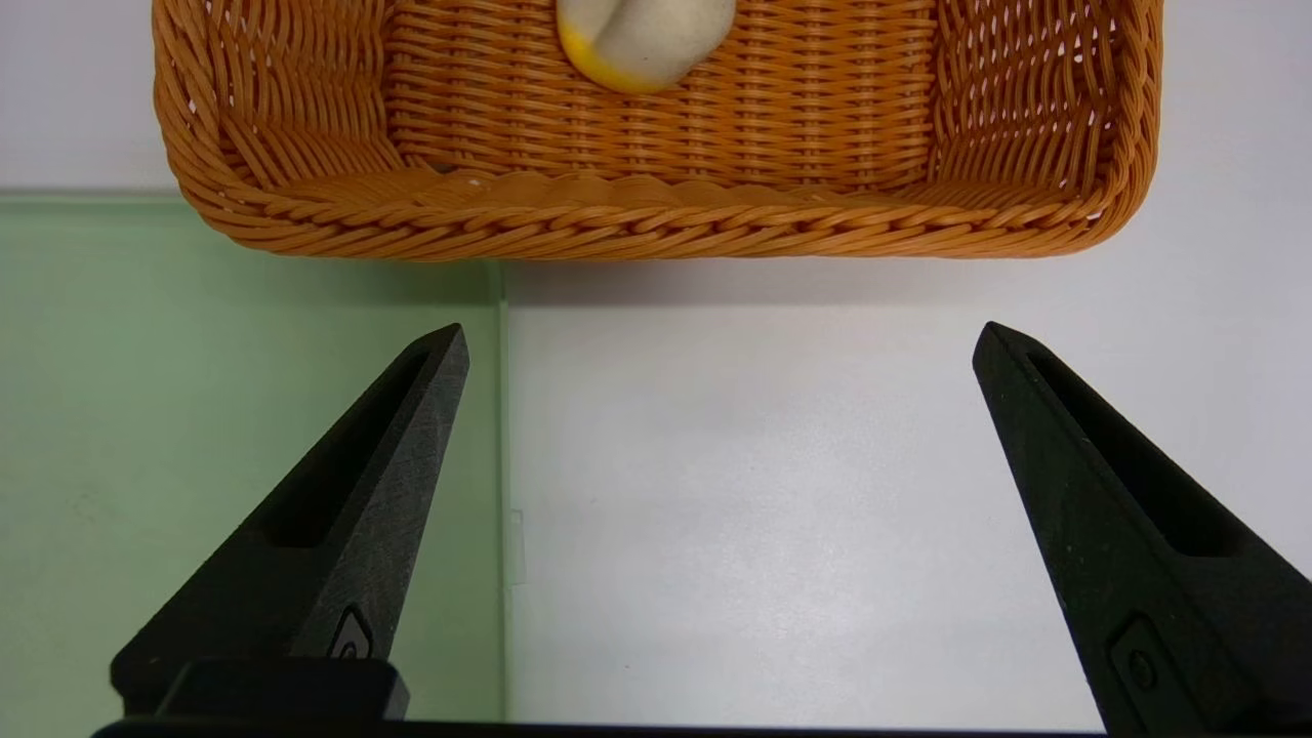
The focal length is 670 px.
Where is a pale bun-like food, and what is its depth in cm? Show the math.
Position in the image: (647, 36)
Edge pixels: (563, 47), (716, 47)
Size in pixels = 716 - 563 = 153 px
Real size ≈ 5.8 cm
Distance = focal length * real size / size in pixels = 670 * 5.8 / 153 = 25.4 cm
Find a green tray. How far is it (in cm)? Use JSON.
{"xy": [205, 432], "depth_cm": 26.8}
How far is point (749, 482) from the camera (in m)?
0.29
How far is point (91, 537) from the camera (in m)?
0.26
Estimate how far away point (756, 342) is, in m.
0.29
